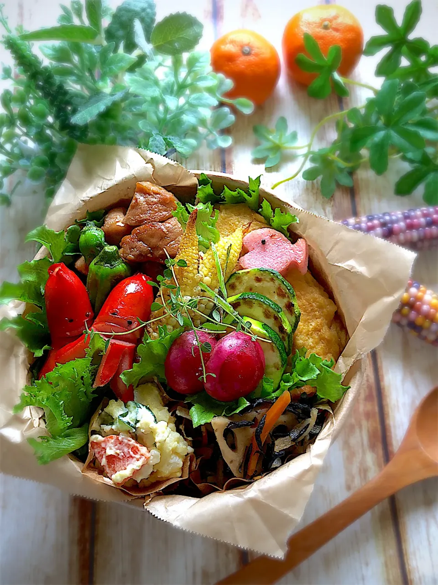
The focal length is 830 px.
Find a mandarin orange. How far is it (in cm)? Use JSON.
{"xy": [325, 36], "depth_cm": 58.8}
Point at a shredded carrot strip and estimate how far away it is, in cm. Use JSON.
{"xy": [268, 427], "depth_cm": 45.0}
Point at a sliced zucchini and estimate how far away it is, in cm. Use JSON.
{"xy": [266, 289], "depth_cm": 46.9}
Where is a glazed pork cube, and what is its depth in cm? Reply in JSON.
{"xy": [152, 241], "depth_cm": 49.3}
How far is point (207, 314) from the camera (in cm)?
47.6
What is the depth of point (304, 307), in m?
0.486
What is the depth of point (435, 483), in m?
0.545
